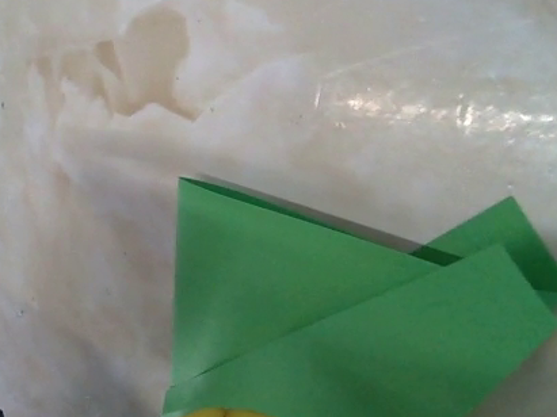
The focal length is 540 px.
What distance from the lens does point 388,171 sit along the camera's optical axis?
0.324 feet

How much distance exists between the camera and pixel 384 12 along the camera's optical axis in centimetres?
9.6

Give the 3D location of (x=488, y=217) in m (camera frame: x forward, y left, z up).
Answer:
(0.089, -0.033, -0.002)

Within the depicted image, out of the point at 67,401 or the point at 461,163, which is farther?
the point at 67,401

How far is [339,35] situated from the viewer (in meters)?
0.10

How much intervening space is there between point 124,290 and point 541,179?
11.7 cm

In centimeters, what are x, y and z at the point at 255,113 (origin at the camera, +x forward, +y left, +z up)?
(11.6, 0.5, 2.1)

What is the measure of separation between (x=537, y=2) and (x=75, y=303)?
0.16 m

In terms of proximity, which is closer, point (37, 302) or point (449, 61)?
point (449, 61)

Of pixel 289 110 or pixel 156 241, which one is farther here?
pixel 156 241

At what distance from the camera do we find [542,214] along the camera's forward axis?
0.08m

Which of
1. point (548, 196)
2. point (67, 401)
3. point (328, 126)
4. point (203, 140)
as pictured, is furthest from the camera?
point (67, 401)

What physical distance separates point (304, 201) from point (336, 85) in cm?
2.4

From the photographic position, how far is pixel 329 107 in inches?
4.13

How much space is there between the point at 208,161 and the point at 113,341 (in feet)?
0.25

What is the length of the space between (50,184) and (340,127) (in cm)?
11.7

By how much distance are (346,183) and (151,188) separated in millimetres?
61

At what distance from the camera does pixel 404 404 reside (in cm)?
9.5

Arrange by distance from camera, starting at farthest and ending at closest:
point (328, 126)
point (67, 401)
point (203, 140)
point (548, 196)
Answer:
point (67, 401) → point (203, 140) → point (328, 126) → point (548, 196)

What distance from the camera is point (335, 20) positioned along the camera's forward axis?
102 mm

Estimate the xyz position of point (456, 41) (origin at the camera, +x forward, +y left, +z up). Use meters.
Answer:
(0.089, -0.028, 0.026)

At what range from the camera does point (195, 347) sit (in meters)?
0.13

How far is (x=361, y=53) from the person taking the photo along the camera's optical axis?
9.9 centimetres
